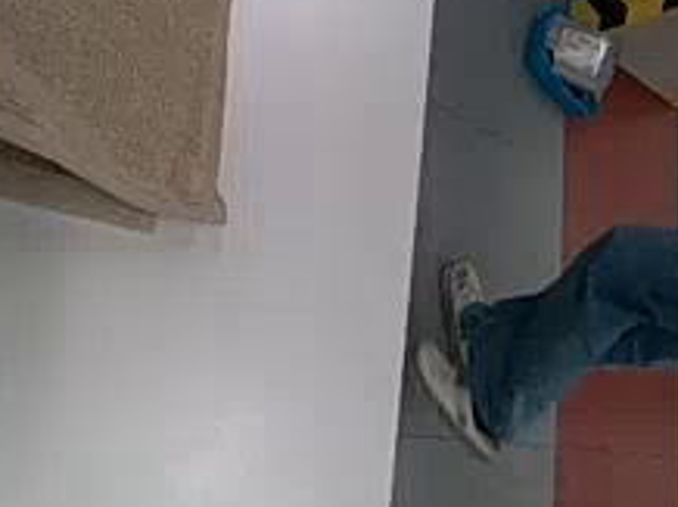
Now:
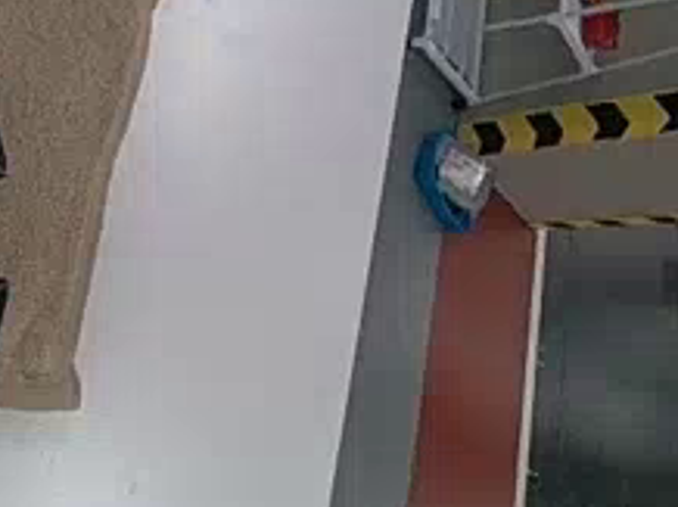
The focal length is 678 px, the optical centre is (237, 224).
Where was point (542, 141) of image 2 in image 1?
[672, 2]
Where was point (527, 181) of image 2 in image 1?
[658, 50]
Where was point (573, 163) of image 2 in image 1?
out of view
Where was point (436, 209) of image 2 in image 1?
[556, 95]
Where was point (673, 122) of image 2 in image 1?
out of view
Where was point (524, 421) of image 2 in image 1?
out of view
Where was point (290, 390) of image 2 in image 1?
[351, 167]
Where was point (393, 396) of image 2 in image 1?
[529, 294]
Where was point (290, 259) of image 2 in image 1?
[335, 39]
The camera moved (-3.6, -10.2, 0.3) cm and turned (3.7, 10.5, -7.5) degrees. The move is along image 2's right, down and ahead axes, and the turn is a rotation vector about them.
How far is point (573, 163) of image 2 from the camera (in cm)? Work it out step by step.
Match in image 1: out of view, so can't triangulate
Depth ≈ 230.7 cm
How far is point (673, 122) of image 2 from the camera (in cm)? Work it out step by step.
Match in image 1: out of view, so can't triangulate
Depth ≈ 195.6 cm
